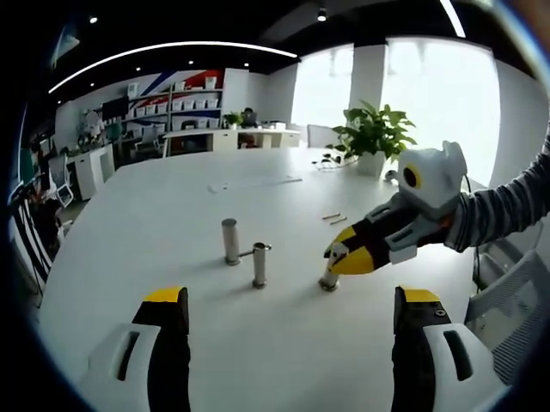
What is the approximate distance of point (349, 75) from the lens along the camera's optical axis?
251.7 cm

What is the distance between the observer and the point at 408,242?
0.158 metres

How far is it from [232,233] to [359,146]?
722 mm

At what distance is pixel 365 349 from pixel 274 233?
9.32 inches

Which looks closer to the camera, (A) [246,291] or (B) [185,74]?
(A) [246,291]

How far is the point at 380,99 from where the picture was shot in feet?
6.665

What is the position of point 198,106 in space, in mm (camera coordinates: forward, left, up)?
(3944, 2402, 2795)

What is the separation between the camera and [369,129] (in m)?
0.706

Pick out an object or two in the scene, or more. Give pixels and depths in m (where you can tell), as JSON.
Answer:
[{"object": "potted plant", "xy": [374, 137], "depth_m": 0.696}, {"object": "thin cotter pin", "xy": [245, 253]}]

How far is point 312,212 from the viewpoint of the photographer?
40.8 centimetres

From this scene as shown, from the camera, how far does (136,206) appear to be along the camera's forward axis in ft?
1.121

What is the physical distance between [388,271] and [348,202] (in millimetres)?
263

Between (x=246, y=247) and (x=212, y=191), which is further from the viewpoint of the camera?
(x=212, y=191)

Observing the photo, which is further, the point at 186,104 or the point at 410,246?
the point at 186,104

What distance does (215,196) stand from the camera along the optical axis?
0.433 metres

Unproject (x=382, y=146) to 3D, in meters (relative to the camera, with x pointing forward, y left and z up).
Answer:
(0.669, -0.412, 0.272)

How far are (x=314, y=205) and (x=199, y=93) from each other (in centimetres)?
531.9

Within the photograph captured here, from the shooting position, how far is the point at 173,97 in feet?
11.577
